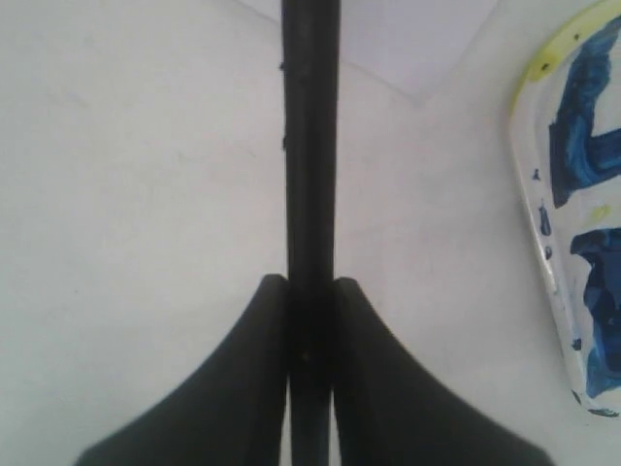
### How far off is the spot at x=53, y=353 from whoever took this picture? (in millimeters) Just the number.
188

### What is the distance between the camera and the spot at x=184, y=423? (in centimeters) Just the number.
6.6

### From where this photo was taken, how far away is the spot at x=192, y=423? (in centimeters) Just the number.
6.6

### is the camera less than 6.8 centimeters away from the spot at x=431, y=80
no

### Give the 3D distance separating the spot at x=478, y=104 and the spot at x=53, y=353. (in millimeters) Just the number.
181

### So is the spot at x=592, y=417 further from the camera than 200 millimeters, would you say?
yes

